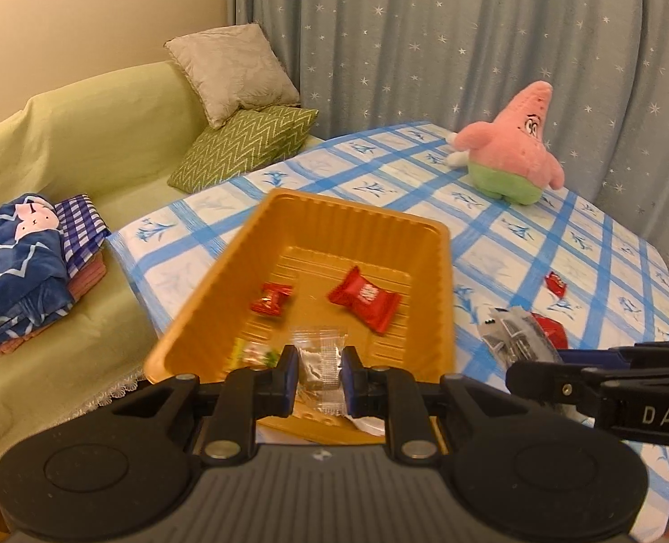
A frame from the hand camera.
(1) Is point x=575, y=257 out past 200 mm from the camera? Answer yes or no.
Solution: Yes
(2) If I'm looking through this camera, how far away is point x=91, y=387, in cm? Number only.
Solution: 73.9
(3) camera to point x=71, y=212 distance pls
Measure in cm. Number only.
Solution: 78.1
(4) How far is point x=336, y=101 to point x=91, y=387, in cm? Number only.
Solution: 130.9
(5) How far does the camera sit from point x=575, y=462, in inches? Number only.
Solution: 1.8
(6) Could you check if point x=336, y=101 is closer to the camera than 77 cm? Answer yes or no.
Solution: No
